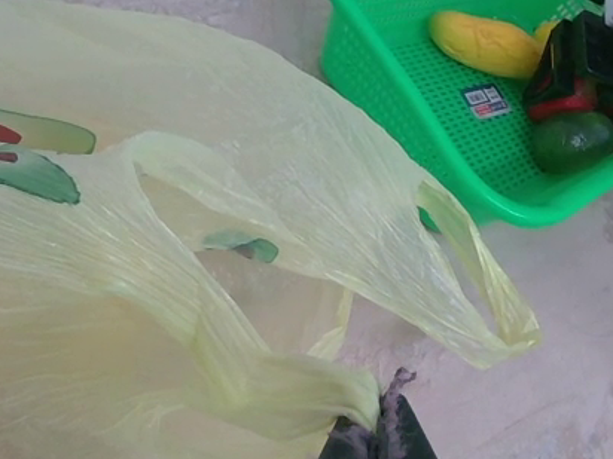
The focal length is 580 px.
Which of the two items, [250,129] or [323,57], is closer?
[250,129]

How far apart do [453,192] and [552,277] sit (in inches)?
6.64

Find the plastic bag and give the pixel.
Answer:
(119, 315)

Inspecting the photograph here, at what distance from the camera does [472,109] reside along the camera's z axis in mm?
533

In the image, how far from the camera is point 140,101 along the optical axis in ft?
0.895

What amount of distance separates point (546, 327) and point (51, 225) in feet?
1.344

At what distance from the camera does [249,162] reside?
267 millimetres

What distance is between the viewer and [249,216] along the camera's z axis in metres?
0.256

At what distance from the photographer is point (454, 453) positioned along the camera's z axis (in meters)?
0.373

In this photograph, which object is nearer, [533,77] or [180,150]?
[180,150]

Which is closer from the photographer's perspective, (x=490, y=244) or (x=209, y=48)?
(x=209, y=48)

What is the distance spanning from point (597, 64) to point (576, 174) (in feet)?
0.327

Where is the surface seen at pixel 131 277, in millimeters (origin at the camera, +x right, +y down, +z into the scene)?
(-40, 11, 139)

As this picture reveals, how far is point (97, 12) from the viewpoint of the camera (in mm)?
290

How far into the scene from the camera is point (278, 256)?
290 mm

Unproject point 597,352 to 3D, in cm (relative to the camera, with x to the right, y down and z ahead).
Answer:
(24.1, 10.3, 45.9)

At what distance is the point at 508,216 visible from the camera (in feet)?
1.169

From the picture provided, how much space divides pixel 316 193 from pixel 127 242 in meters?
0.150
